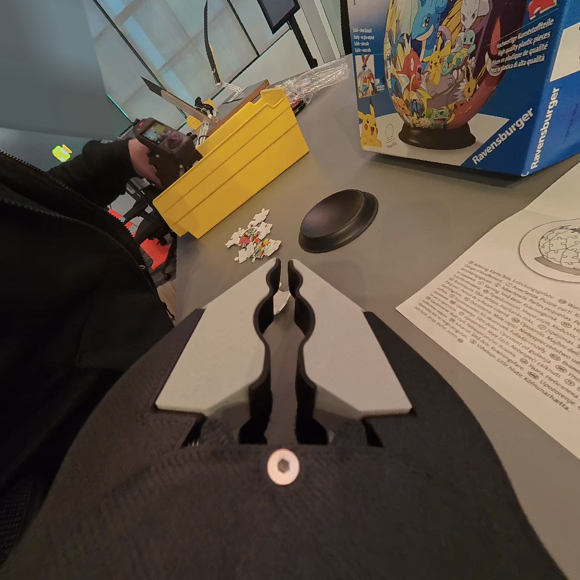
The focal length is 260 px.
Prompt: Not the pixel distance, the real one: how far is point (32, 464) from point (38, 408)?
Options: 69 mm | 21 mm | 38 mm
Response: 38 mm

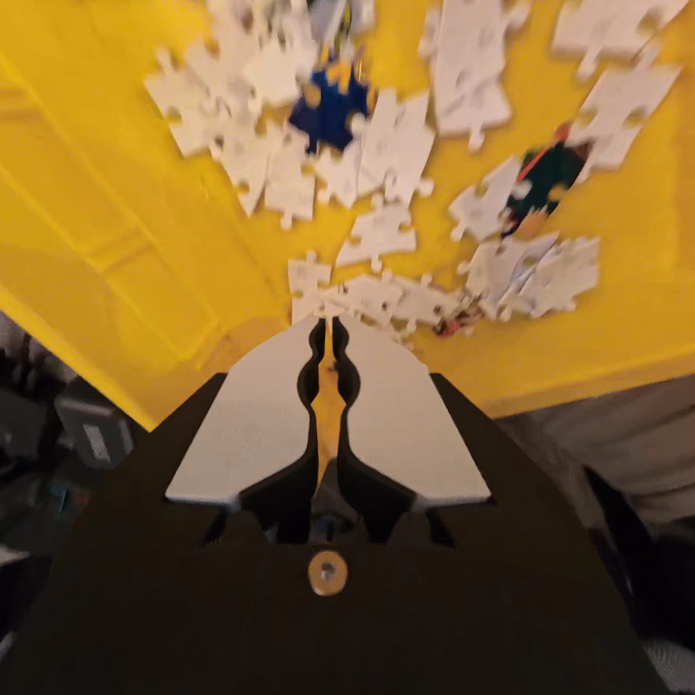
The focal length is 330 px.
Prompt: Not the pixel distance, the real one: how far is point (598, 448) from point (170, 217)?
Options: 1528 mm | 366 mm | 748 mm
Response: 366 mm

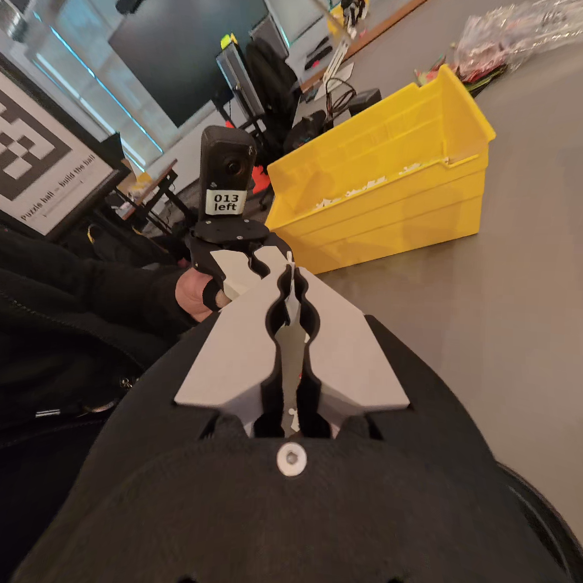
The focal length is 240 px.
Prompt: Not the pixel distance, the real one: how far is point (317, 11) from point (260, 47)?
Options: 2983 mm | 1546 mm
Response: 2983 mm

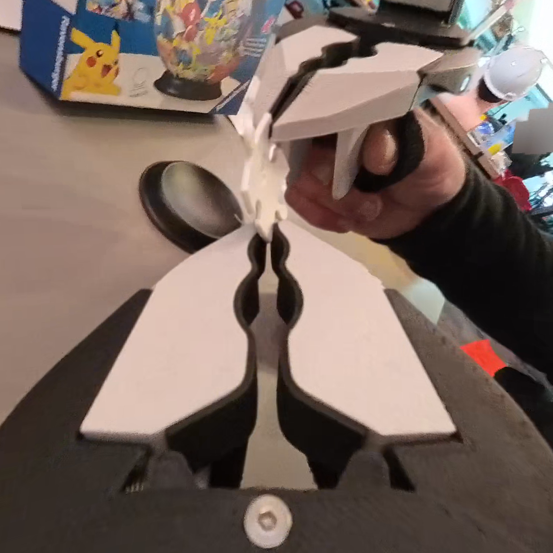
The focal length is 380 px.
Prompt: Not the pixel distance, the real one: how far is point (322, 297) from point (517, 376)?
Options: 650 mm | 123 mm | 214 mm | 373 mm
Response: 373 mm

